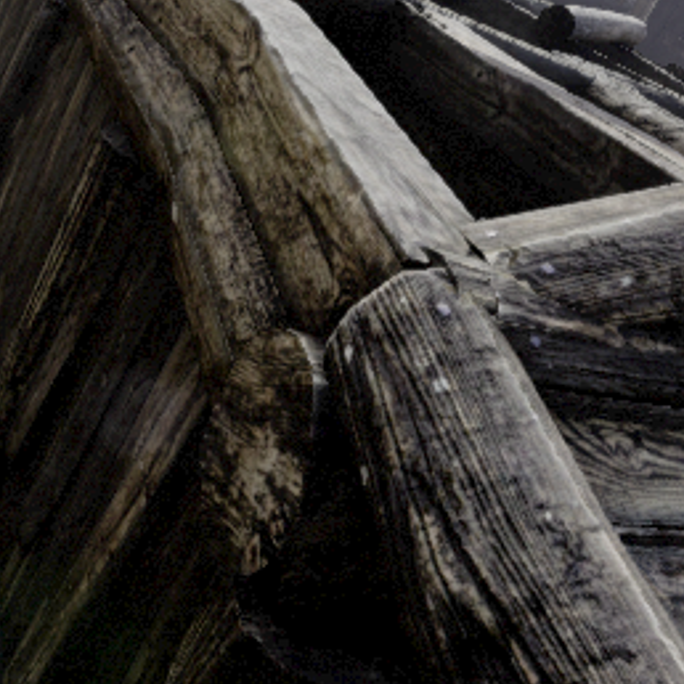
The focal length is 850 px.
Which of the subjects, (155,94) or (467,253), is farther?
(155,94)

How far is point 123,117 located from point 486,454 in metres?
2.67

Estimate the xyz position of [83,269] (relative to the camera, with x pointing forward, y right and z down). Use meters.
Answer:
(3.87, -1.24, -0.35)

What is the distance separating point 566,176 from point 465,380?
3191 mm

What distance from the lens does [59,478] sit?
11.8 ft

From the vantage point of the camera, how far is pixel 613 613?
5.12 ft

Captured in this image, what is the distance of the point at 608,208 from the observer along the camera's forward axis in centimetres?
237

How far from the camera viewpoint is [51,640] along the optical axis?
10.3ft

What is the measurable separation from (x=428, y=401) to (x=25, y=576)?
2704mm

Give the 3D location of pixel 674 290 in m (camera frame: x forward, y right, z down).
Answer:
(2.28, 0.81, -0.14)

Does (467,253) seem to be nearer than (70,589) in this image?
Yes

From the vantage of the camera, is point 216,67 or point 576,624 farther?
point 216,67

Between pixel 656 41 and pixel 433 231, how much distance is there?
928 inches

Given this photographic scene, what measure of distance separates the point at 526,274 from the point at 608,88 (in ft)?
19.3

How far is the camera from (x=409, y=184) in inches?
95.5

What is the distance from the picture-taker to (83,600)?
9.81 feet

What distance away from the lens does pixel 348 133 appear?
2504 millimetres

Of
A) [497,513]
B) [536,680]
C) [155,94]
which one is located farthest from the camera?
[155,94]

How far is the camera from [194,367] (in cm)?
281

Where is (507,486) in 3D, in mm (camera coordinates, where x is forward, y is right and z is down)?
(1681, 291, 257)

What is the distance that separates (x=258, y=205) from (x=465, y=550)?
4.54 feet

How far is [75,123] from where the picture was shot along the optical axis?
449cm

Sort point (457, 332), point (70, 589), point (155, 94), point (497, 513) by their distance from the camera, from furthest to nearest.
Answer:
1. point (155, 94)
2. point (70, 589)
3. point (457, 332)
4. point (497, 513)
